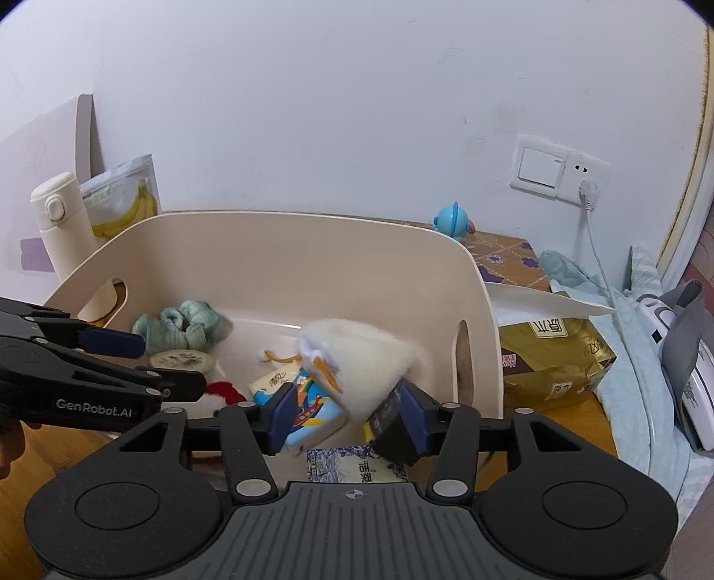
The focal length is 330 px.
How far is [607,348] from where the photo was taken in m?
0.222

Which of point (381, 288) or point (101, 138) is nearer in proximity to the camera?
point (381, 288)

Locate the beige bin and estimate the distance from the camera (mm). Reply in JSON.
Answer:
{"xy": [276, 250], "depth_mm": 277}

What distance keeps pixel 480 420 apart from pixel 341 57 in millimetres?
491

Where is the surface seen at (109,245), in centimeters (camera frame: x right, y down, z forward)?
(-21.0, -6.0, 22.9)

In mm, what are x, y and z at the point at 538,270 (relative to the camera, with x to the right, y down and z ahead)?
(274, -65, 435)

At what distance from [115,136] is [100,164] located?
85 millimetres

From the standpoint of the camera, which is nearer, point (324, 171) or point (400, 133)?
point (400, 133)

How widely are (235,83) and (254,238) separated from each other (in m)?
0.339

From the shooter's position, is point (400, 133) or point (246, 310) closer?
point (246, 310)

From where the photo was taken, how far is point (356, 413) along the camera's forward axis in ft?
0.702

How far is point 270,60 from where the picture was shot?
1.250 feet

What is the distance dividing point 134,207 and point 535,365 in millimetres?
478

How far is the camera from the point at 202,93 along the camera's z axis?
41.7 cm

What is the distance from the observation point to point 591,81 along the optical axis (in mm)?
314

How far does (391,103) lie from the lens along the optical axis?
1.351 feet

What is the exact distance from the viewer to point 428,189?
490 millimetres

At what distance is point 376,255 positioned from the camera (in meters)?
0.264
